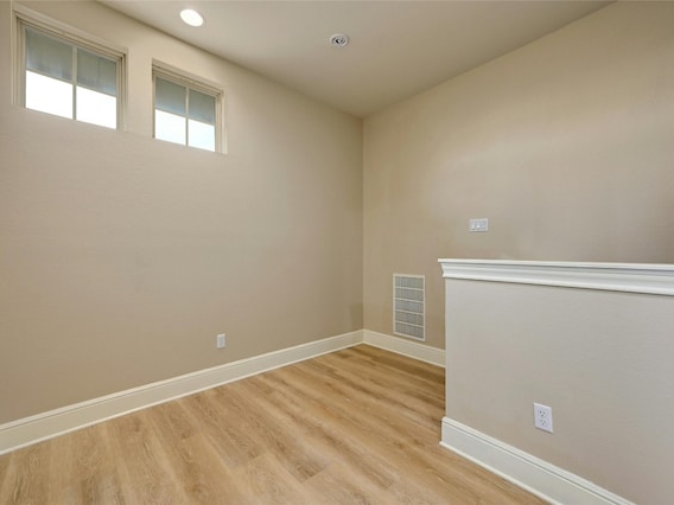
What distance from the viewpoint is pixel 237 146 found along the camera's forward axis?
2.63 metres

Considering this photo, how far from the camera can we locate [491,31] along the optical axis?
2.33m

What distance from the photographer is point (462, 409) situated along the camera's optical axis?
1.71m

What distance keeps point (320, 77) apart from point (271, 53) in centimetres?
56

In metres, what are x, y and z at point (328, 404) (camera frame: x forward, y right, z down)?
(2.20, -0.08, 1.16)

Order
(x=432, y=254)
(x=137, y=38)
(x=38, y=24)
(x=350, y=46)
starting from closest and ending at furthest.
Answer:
(x=38, y=24) → (x=137, y=38) → (x=350, y=46) → (x=432, y=254)

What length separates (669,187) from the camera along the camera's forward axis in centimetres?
196

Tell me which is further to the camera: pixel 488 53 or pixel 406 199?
pixel 406 199

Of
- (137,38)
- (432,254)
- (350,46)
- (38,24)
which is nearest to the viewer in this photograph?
(38,24)

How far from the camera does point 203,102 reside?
2.53 meters

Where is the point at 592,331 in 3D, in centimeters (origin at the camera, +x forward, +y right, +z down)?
(129, 108, 34)

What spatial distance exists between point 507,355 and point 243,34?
2.87 m

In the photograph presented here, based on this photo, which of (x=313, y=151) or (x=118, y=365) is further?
(x=313, y=151)

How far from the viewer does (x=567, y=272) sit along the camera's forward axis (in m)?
1.35

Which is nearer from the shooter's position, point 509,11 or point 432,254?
point 509,11

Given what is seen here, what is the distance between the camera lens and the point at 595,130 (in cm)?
221

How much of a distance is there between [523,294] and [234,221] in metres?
2.24

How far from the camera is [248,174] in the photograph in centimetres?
270

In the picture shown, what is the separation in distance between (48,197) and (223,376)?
1.82 meters

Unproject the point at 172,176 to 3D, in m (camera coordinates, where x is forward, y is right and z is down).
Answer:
(2.25, -1.32, -0.61)

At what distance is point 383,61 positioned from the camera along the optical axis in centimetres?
265

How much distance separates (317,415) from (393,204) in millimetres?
2387

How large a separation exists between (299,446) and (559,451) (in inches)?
51.6
